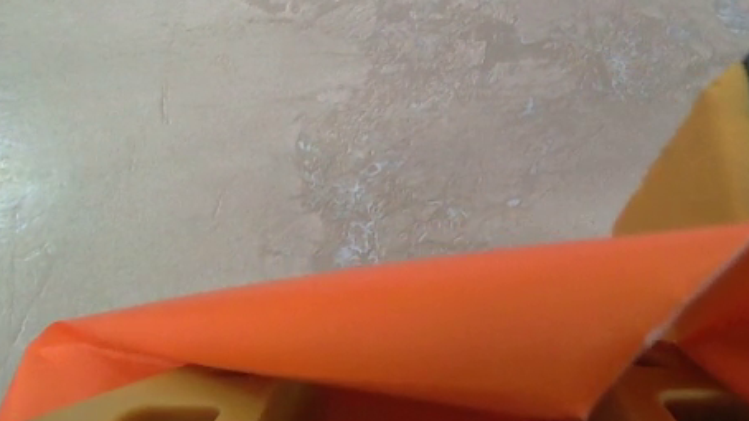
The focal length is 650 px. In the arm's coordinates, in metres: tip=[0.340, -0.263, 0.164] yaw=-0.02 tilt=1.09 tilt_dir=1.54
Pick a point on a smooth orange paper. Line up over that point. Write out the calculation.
Smooth orange paper: at (494, 344)
Going straight down, the gripper lands at: (439, 359)
Offset right in the image ≈ 0.004 m
Offset up in the image ≈ -0.009 m (measured in the arm's xy plane; from this camera angle, the point appears above the landing spot)
Image right, in the arm's axes = (cos(yaw), sin(yaw)) = (cos(-0.02), sin(-0.02)) = (1.000, -0.020)
Image up, in the arm's axes = (-sin(yaw), cos(yaw)) = (0.020, 1.000)
Move = offset right × image right + offset up × image up = 0.004 × (1.000, -0.020) + (-0.009) × (0.020, 1.000) = (0.004, -0.009) m
Target = tip + move = (0.340, -0.263) + (0.004, -0.009) = (0.344, -0.272) m
Distance to move = √(0.004² + (-0.009)²) = 0.010 m
Lined up before the move (within 0.02 m)? 0.010 < 0.02, so yes
